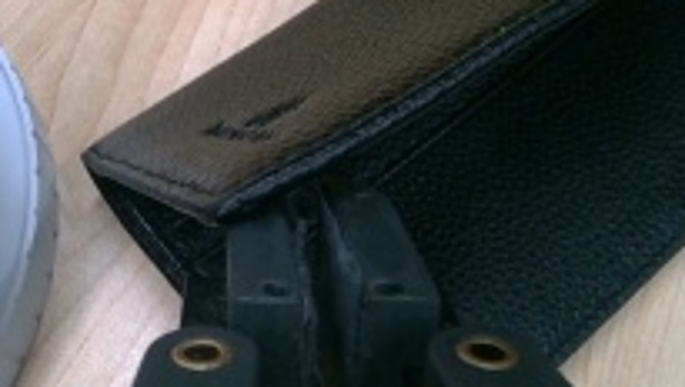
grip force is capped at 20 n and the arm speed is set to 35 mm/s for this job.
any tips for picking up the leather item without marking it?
grip it gently, avoid scratching the surface

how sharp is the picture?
a bit blurry and low-res

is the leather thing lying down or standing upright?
lying down

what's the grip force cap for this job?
the grip force is capped at 20 n.

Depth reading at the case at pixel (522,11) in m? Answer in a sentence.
That's 0.103m.

